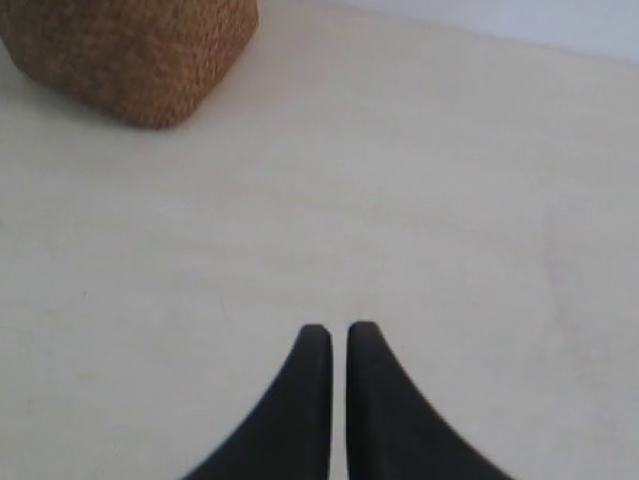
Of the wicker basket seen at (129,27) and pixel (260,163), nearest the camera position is the wicker basket seen at (129,27).
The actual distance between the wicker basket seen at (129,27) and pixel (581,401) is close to 15 in.
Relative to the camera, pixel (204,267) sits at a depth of 17 in.
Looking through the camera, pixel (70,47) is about 16 in away.
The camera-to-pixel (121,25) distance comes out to 15 in.
